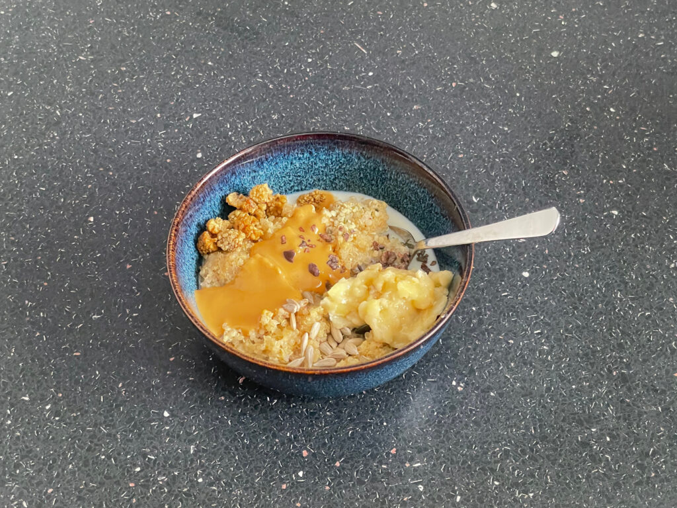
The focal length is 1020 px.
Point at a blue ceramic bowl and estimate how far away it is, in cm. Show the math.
Position in the image: (334, 175)
Opposite edges: (169, 270), (461, 208)
Apparent size = √((461 - 169)² + (270 - 208)²) = 299 px
Real size ≈ 15.9 cm
Depth = focal length · real size / apparent size = 1020 · 15.9 / 299 = 54.2 cm
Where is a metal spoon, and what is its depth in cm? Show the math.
Position in the image: (488, 231)
Opposite edges: (404, 243), (558, 221)
Apparent size = √((558 - 404)² + (243 - 221)²) = 156 px
Real size ≈ 7.6 cm
Depth = focal length · real size / apparent size = 1020 · 7.6 / 156 = 49.7 cm
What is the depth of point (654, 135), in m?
0.64
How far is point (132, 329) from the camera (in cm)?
54.8
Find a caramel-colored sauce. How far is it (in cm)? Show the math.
Position in the image: (272, 274)
Opposite edges: (207, 325), (332, 197)
Apparent size = √((332 - 207)² + (325 - 197)²) = 179 px
Real size ≈ 9.1 cm
Depth = focal length · real size / apparent size = 1020 · 9.1 / 179 = 51.9 cm
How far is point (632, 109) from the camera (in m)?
0.65
